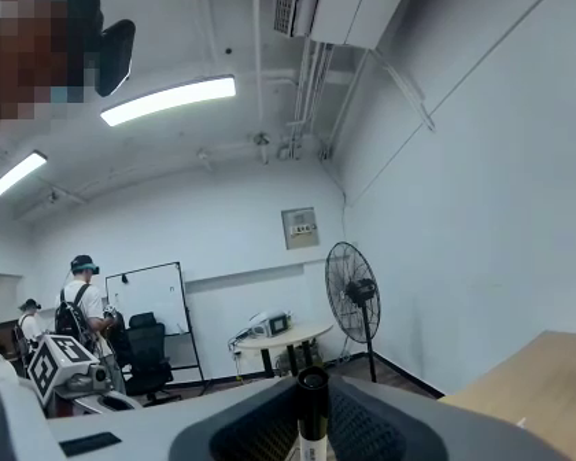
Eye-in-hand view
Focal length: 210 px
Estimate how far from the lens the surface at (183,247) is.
2.78 meters

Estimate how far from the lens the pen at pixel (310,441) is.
0.08 meters

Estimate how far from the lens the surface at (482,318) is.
0.82 meters

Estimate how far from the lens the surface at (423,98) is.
1.22 meters

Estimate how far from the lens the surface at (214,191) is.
3.01 meters

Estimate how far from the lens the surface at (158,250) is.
2.77 meters

